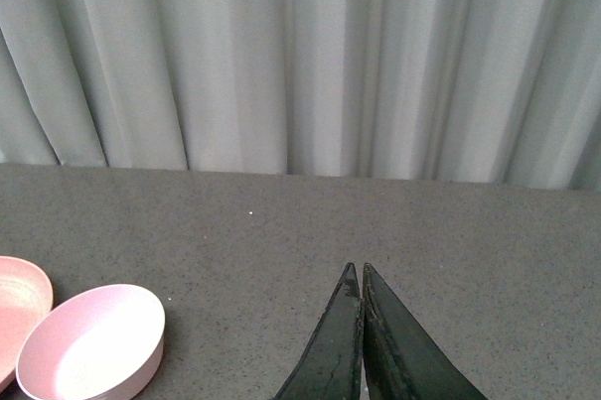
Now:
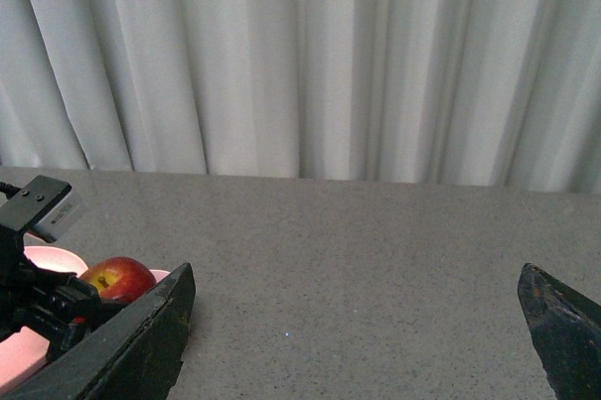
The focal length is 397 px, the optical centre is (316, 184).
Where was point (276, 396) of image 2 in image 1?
out of view
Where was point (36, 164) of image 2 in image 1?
[0, 159]
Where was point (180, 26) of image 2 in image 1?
[154, 8]
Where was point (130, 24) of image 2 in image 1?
[97, 5]
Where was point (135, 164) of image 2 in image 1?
[109, 159]
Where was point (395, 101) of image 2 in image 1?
[390, 92]
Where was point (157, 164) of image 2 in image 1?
[133, 159]
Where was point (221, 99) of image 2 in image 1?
[201, 90]
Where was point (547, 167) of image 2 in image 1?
[550, 162]
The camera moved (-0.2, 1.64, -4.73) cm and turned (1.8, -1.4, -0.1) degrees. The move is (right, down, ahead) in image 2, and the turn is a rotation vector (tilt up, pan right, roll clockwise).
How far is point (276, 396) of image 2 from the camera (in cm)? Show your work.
Same point in image 1: out of view, so can't triangulate
Estimated depth ~ 36.9 cm
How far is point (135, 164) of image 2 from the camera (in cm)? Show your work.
Same point in image 1: (109, 159)
Lens distortion: small
With the camera's turn undone = (109, 159) rotated by (-1.8, 1.4, 0.1) degrees = (122, 171)
Shift in x = 122 - 135 = -13 px
Pixels from centre = 122 - 316 = -194 px
Depth = (focal length * move right - pixels from centre * move ahead) / shift = (397 * (-0.2) - (-194) * (-4.73)) / (-13) = (-79.4 - 917.62) / (-13) = -997.02 / (-13) = 76.7 cm
